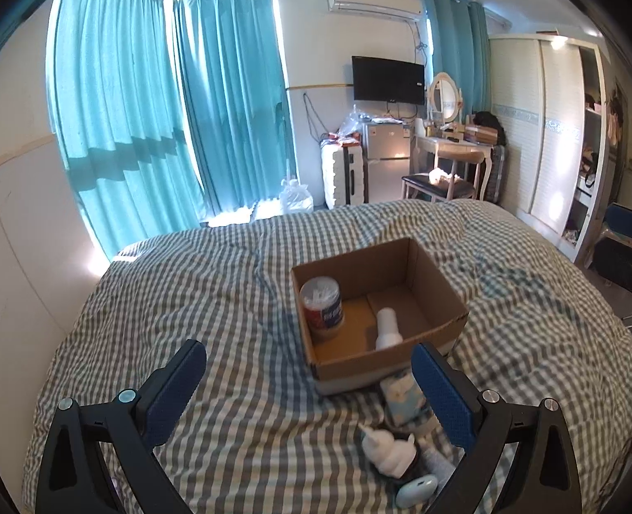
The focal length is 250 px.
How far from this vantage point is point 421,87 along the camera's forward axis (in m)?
1.881

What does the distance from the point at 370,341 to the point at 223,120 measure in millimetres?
2261

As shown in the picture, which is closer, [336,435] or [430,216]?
[336,435]

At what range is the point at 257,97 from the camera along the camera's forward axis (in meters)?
1.907

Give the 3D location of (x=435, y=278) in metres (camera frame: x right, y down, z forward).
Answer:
(0.187, 0.031, 0.365)

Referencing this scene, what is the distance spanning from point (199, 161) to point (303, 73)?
1226 millimetres

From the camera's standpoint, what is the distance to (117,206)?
2.958 feet

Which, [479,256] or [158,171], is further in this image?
[158,171]

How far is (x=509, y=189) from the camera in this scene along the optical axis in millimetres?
2119

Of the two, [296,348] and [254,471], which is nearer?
[254,471]

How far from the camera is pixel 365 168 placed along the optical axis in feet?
6.471

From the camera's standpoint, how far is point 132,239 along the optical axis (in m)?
1.011

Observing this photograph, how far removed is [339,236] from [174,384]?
1.911 feet

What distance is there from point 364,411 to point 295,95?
229.1 cm

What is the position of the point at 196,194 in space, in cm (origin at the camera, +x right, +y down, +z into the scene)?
(-104.0, -55.7, 199.7)

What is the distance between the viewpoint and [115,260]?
26.20 inches

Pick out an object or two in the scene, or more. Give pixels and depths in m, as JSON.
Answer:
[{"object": "cardboard box", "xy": [437, 277], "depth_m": 0.354}, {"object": "canister", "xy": [321, 306], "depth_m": 0.368}]

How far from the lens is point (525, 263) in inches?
17.02
